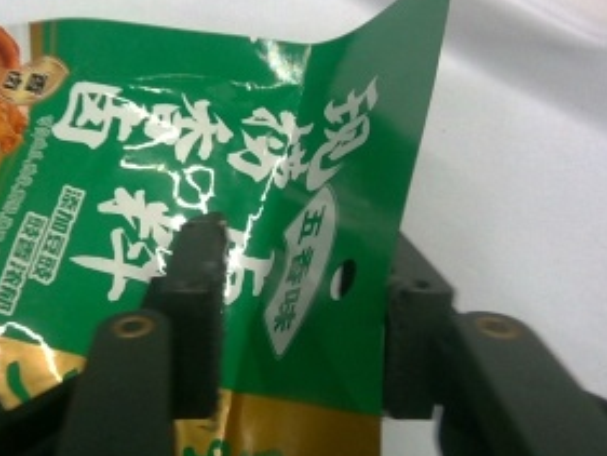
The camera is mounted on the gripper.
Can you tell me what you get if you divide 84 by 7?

84 divided by 7 is 12.

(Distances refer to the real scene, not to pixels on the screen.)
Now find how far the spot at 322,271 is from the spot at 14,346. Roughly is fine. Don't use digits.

Three inches

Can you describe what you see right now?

I see my two dark gripper fingers around a shiny green and gold packet with white Chinese writing, over a plain white surface.

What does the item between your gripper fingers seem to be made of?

It seems to be made of thin, glossy plastic film.

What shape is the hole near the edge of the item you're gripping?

The hole looks oval.

